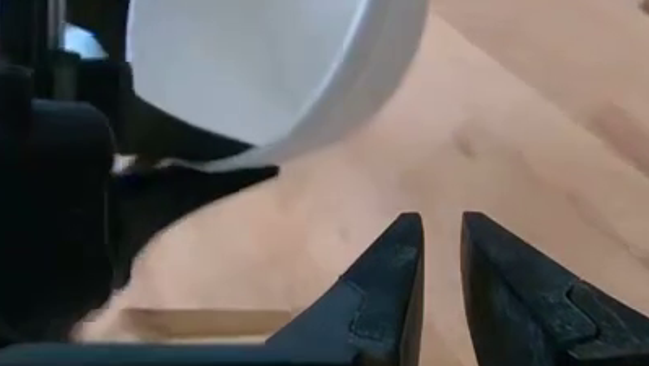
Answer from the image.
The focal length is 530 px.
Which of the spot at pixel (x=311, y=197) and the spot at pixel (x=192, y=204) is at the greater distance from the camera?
The spot at pixel (x=311, y=197).
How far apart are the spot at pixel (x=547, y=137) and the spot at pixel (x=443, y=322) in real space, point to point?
161 mm.
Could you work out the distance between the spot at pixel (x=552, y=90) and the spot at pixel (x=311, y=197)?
233 mm.
